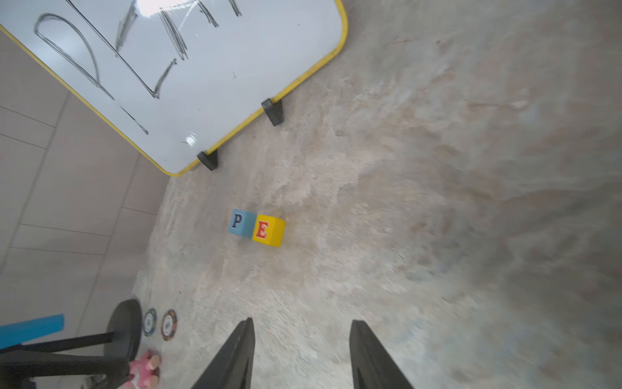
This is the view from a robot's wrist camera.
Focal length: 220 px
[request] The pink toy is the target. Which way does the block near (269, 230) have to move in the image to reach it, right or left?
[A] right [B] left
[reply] [B] left
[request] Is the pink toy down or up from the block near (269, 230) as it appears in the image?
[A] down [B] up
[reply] [A] down
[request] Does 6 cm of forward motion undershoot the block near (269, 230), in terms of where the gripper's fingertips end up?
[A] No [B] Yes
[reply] [B] Yes
